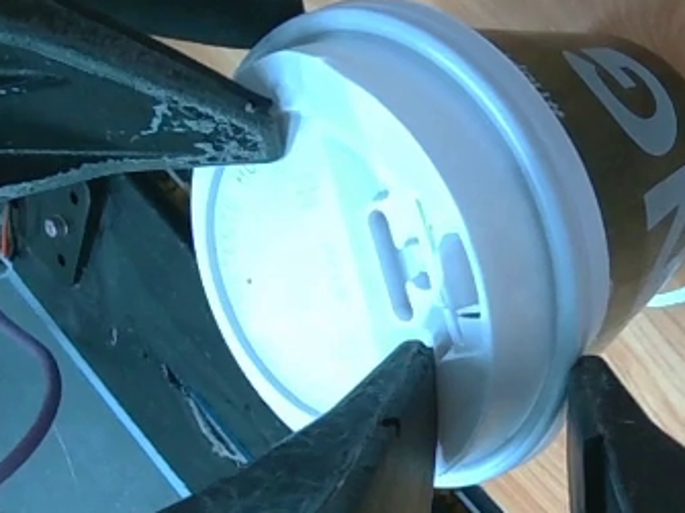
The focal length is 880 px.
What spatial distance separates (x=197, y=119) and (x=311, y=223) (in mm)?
25

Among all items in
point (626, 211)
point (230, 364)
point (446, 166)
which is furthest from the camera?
point (230, 364)

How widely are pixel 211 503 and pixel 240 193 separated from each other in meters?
0.087

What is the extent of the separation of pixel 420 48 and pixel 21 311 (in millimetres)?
410

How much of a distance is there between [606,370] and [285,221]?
0.064 metres

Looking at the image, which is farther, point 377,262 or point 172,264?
point 172,264

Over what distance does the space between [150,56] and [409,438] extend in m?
0.073

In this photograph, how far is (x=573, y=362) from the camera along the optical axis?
13.7 cm

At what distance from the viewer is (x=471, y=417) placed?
5.39 inches

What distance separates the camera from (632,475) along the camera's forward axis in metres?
0.084

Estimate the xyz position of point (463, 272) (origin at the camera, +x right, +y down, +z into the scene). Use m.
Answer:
(0.018, 0.002, 0.132)

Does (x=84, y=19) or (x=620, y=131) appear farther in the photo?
(x=620, y=131)

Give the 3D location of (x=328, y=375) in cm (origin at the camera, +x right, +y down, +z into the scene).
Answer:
(-0.2, 2.1, 16.3)

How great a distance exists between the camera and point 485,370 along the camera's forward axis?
13.3 centimetres

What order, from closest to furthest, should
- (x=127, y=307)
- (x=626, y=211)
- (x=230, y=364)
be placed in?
(x=626, y=211)
(x=230, y=364)
(x=127, y=307)

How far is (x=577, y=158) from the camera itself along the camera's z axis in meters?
0.133

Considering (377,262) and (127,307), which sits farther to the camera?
(127,307)

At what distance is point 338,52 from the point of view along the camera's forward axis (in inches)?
5.59

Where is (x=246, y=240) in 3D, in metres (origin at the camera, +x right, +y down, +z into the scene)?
(-0.017, -0.003, 0.170)

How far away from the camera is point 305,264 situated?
0.523 ft

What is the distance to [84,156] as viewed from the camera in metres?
0.163

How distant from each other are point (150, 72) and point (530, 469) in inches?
7.45

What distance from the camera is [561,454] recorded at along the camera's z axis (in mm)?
267
